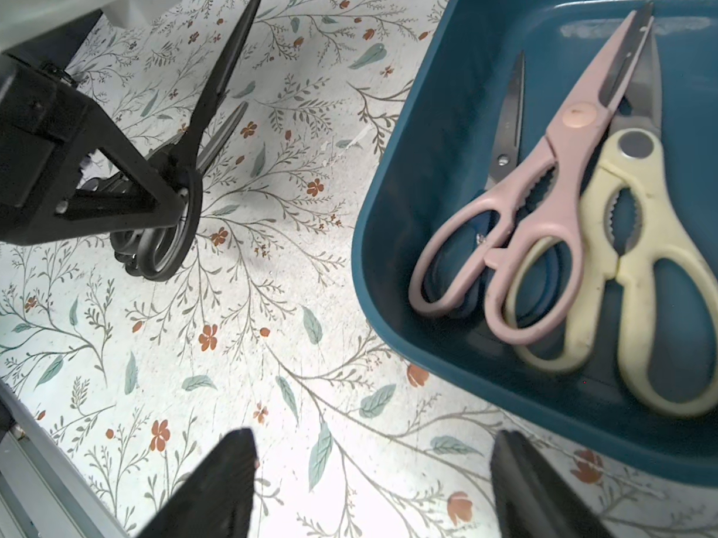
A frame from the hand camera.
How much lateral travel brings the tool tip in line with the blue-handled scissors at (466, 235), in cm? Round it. Roughly 5cm right.
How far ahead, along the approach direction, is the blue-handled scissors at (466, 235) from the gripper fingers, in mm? 135mm forward.
